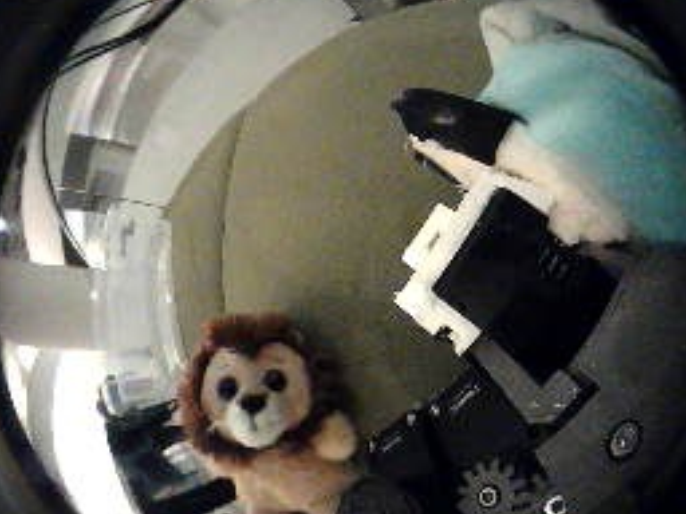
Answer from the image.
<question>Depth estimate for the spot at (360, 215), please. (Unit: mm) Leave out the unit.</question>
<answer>146</answer>
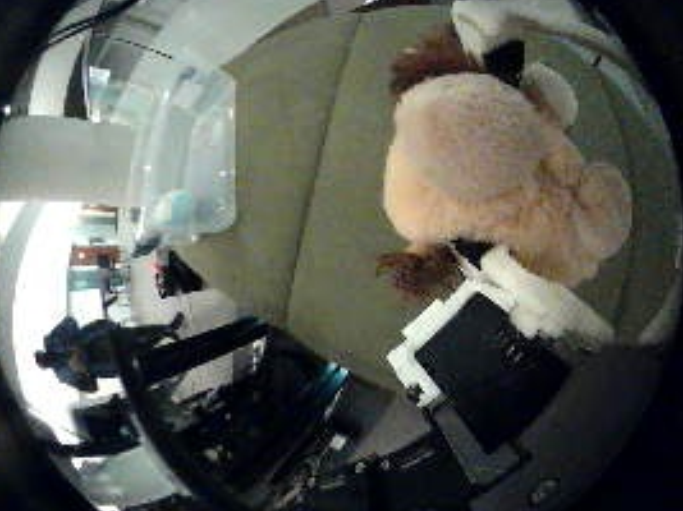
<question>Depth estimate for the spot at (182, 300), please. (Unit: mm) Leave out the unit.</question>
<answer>1486</answer>
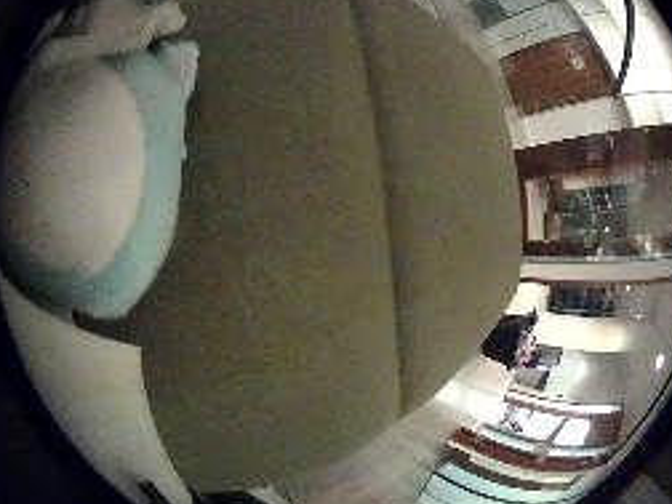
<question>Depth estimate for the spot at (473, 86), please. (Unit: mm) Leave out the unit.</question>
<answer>266</answer>
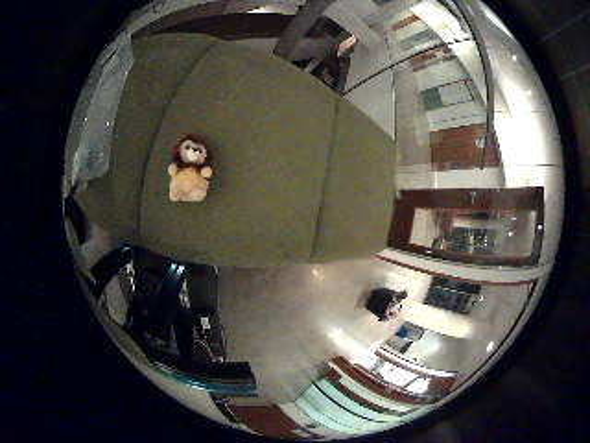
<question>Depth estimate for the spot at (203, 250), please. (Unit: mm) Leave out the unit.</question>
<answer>289</answer>
